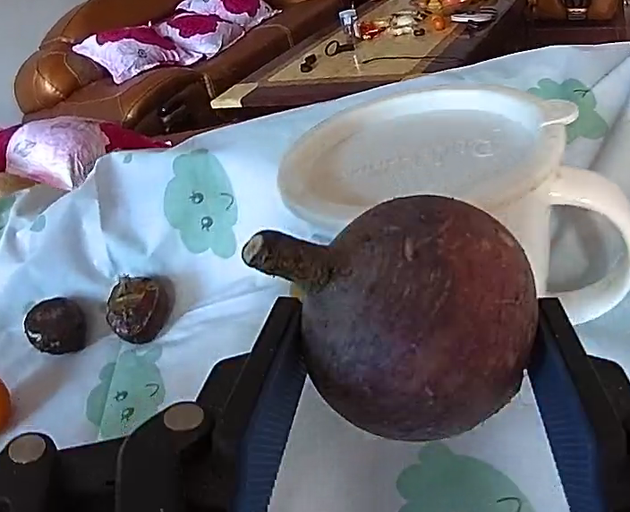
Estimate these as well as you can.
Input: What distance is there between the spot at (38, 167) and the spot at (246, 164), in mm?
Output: 1220 mm
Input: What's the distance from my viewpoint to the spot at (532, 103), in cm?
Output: 17.9 cm
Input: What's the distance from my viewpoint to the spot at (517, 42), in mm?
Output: 1930 mm
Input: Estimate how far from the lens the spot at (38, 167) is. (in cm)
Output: 130.2 cm
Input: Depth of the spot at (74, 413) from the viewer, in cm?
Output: 25.8 cm
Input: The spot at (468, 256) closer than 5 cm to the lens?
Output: nope
